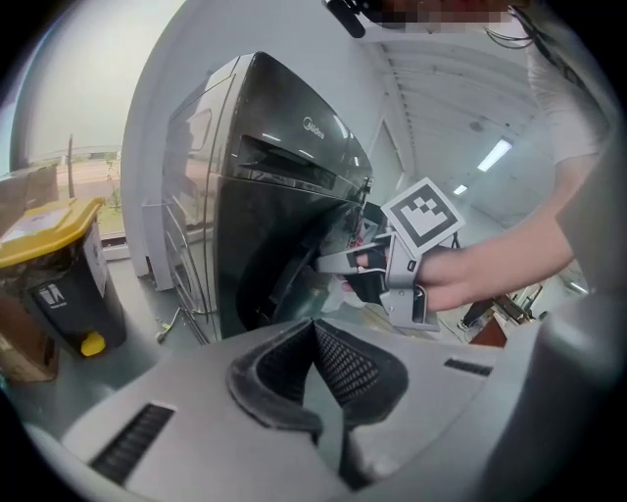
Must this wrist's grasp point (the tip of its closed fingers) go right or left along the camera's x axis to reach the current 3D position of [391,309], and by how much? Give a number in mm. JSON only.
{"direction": "right", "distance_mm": 88}

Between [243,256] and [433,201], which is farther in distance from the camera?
[243,256]

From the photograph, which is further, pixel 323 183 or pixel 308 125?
pixel 323 183

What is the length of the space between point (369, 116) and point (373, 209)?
4.883ft

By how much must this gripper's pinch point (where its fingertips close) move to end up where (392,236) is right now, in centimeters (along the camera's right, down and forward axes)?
(7.5, -6.3, 3.1)

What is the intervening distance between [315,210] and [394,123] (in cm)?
337.8

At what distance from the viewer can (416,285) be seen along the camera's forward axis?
0.148 metres

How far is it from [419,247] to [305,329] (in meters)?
0.124

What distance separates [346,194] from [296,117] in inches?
9.42

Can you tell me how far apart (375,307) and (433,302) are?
1.407 metres

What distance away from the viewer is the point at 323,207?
0.286m

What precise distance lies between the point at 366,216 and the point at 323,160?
8.445 ft

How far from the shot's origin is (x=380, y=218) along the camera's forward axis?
2.442 m

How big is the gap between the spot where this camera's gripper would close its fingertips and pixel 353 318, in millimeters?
1045

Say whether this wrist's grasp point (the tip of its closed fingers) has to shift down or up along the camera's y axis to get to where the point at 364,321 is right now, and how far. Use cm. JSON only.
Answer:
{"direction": "down", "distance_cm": 55.3}

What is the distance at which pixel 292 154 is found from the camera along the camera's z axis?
165 mm

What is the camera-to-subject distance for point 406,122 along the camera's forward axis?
6.975 ft

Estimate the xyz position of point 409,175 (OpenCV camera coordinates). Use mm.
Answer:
(4021, -2879, 5037)

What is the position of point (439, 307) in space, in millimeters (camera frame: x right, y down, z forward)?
(152, 73, 136)

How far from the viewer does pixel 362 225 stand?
167.9cm

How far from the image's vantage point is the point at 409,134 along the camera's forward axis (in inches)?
101.07

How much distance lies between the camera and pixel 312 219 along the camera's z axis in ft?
0.874

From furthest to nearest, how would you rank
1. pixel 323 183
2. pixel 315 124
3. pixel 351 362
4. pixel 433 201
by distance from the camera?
pixel 323 183, pixel 315 124, pixel 433 201, pixel 351 362

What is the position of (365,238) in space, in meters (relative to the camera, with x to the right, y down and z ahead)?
(0.685, -0.098, 1.790)

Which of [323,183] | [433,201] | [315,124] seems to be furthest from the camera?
[323,183]

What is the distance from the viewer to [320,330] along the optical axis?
3.84 inches

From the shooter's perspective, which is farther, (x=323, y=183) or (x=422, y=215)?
(x=323, y=183)
